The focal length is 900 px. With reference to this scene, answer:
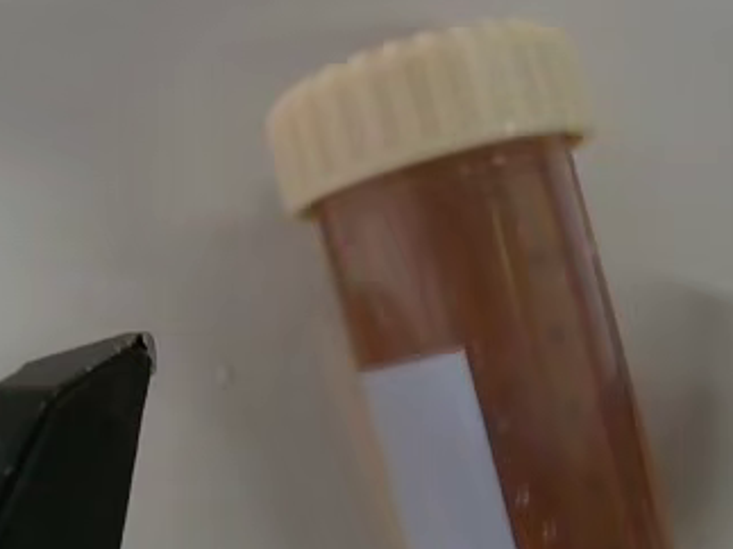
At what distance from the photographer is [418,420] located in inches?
3.57

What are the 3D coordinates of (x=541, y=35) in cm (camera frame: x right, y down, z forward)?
(1.9, -2.5, 9.7)

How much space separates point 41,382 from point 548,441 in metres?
0.047

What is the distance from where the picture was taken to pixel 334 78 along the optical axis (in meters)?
0.096

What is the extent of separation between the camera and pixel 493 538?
89 millimetres

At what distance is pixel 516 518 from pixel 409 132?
4.0 cm

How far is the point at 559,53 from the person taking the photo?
0.098 meters

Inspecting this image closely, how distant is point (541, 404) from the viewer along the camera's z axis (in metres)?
0.087

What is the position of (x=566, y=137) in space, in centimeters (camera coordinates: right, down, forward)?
(2.2, -1.5, 9.8)

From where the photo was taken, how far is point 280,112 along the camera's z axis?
0.102 metres

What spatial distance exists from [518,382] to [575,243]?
0.059 feet

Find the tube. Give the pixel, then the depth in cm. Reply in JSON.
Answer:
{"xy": [509, 457], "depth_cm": 8.7}

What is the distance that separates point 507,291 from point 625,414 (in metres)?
0.017

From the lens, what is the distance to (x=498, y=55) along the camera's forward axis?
9.3 cm

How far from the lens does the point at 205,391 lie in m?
0.111
